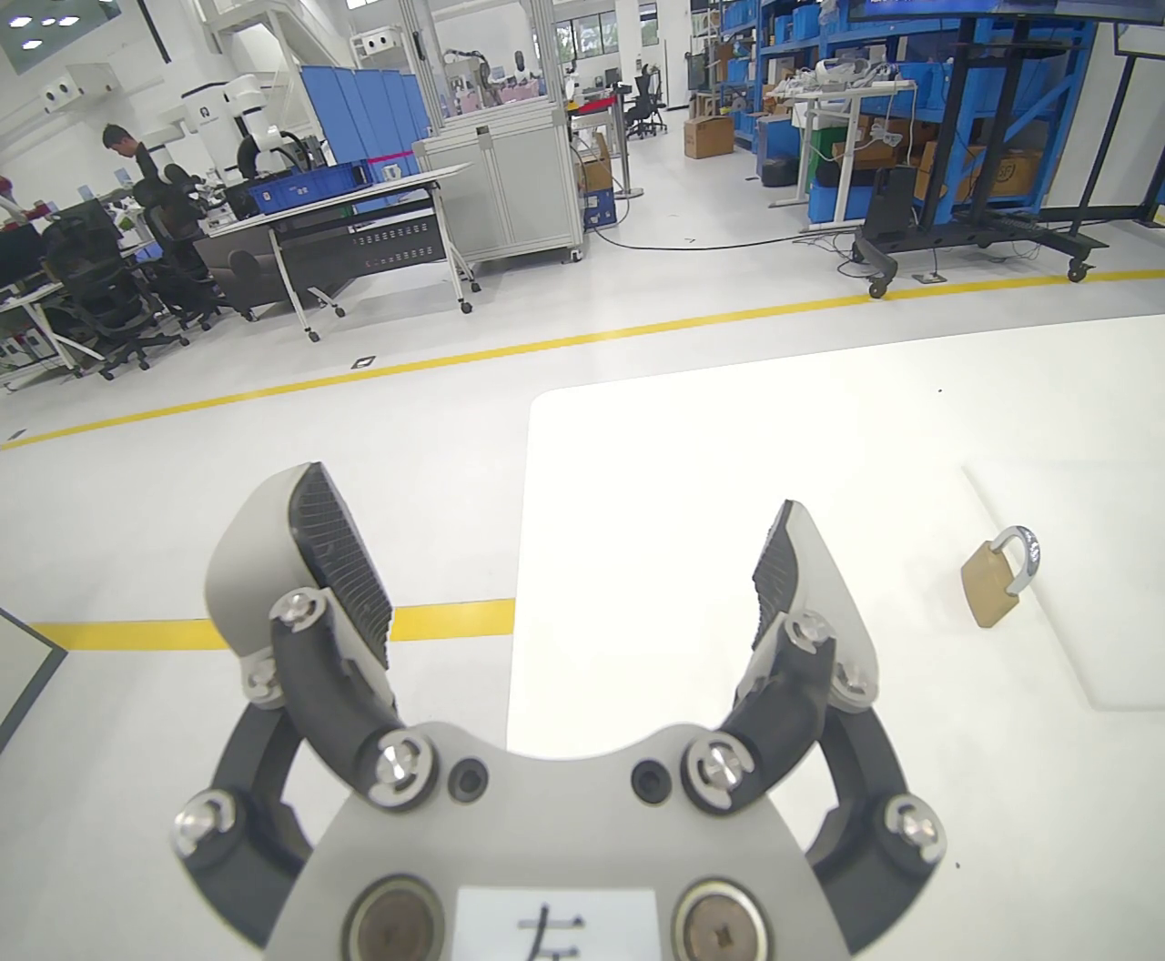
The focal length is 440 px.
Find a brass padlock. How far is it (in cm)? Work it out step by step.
Pixel: (993, 589)
Opposite edges: (974, 552), (1020, 592)
Apparent size = √((1020 − 974)² + (592 − 552)²) = 61 px
Actual size ≈ 3.4 cm
Depth = focal length × actual size ÷ apparent size = 440 × 3.4 ÷ 61 = 24.5 cm
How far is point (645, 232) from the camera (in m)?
3.188
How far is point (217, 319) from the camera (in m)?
3.425
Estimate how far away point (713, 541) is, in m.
0.334
